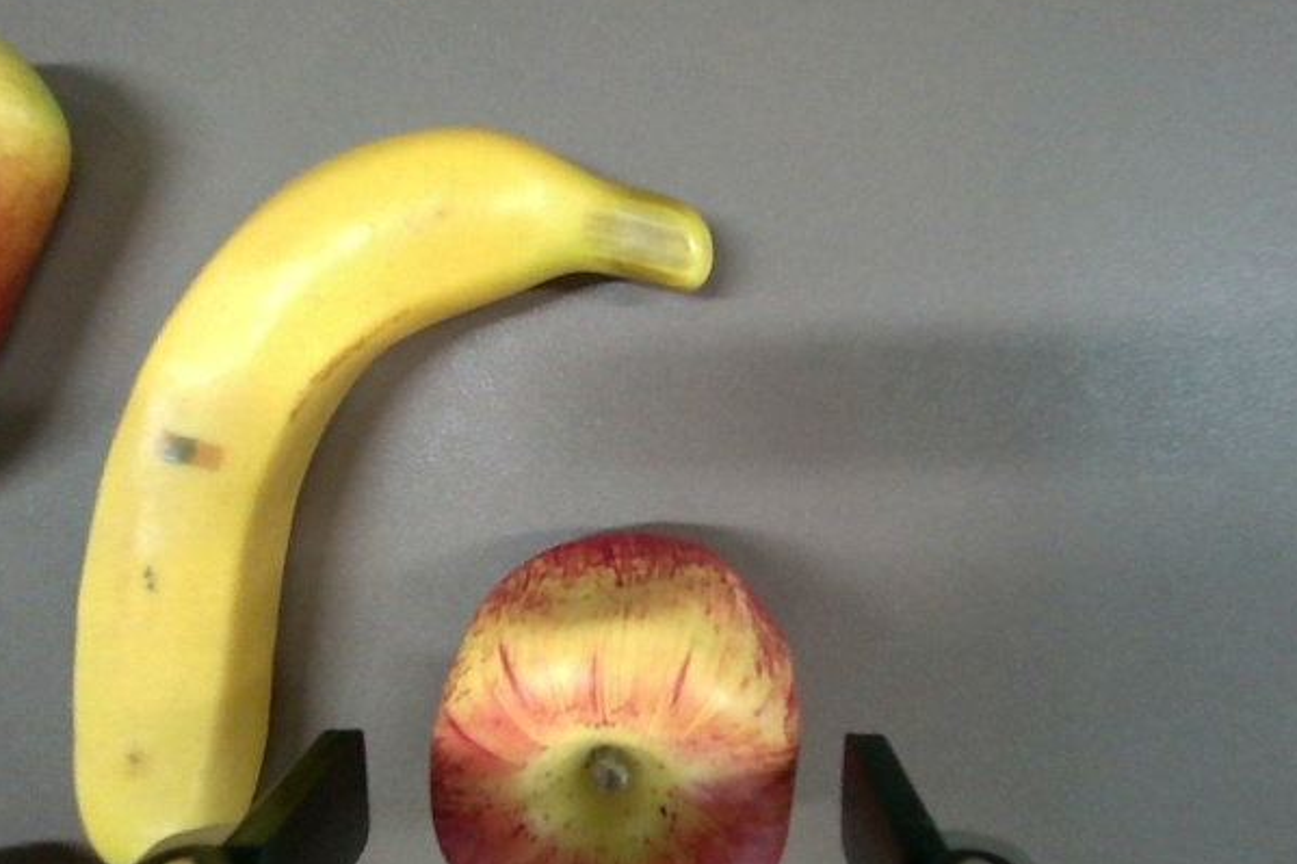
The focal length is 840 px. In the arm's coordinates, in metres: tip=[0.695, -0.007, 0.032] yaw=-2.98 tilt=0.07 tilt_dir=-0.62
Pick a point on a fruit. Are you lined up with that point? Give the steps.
Fruit: at (618, 726)
Going straight down, the gripper lands at: (603, 783)
Offset right in the picture: about 0.007 m
Offset up in the picture: about 0.021 m
Picture right, in the arm's axes = (cos(yaw), sin(yaw)) = (cos(-2.98), sin(-2.98)) = (-0.987, -0.161)
Picture up, in the arm's axes = (-sin(yaw), cos(yaw)) = (0.161, -0.987)
Move = offset right * picture right + offset up * picture up = 0.007 * (-0.987, -0.161) + 0.021 * (0.161, -0.987) = (-0.004, -0.022) m
Target = tip + move = (0.695, -0.007) + (-0.004, -0.022) = (0.691, -0.029) m
Distance to move = sqrt((-0.004)^2 + (-0.022)^2) = 0.022 m
Lined up (within 0.02 m)? 0.022 >= 0.02, so no
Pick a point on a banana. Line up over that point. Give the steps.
Banana: at (416, 228)
Going straight down, the gripper lands at: (603, 783)
Offset right in the picture: about -0.033 m
Offset up in the picture: about 0.109 m
Picture right, in the arm's axes = (cos(yaw), sin(yaw)) = (cos(-2.98), sin(-2.98)) = (-0.987, -0.161)
Picture up, in the arm's axes = (-sin(yaw), cos(yaw)) = (0.161, -0.987)
Move = offset right * picture right + offset up * picture up = -0.033 * (-0.987, -0.161) + 0.109 * (0.161, -0.987) = (0.050, -0.102) m
Target = tip + move = (0.695, -0.007) + (0.050, -0.102) = (0.745, -0.109) m
Distance to move = sqrt(0.050^2 + (-0.102)^2) = 0.114 m
Lined up to begin with (within 0.02 m)? 0.114 >= 0.02, so no
